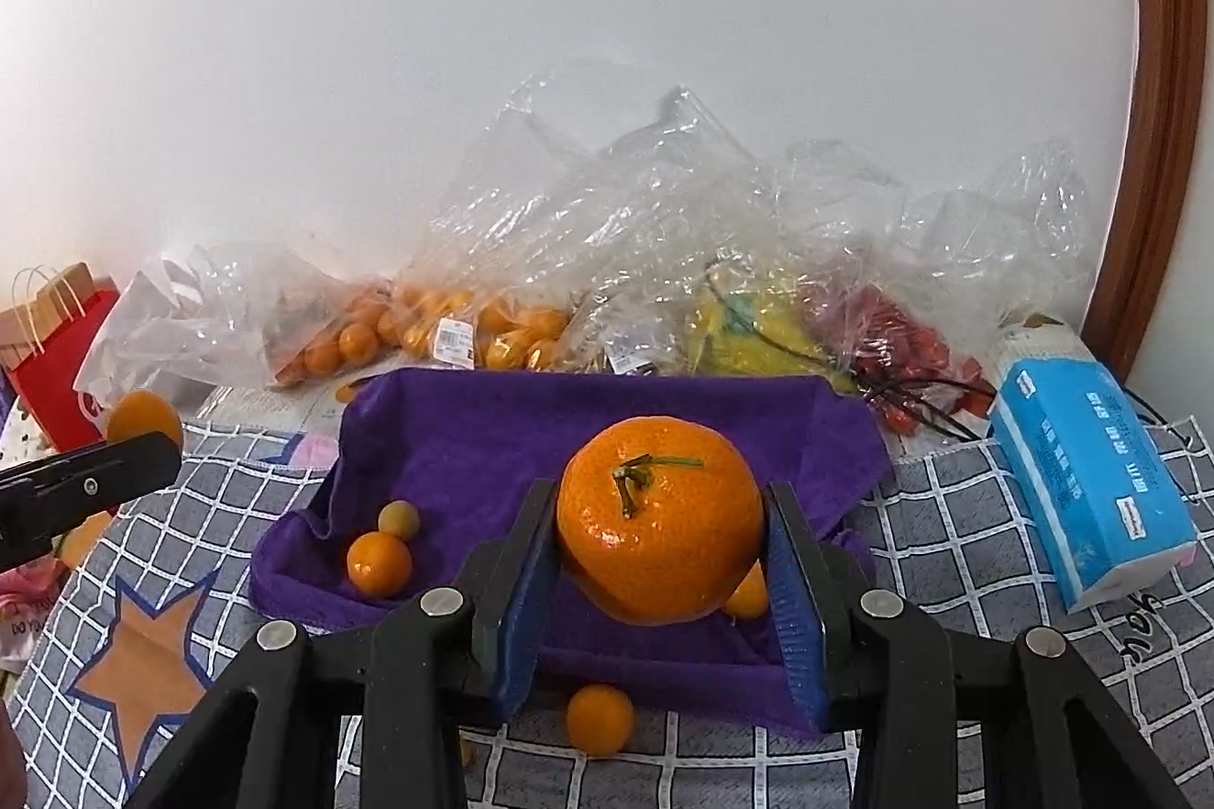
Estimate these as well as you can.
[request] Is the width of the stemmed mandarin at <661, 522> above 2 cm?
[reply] Yes
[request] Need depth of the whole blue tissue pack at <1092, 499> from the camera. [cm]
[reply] 23 cm
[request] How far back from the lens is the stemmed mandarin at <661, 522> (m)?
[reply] 0.10 m
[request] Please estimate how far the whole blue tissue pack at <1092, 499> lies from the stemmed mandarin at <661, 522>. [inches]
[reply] 11 in
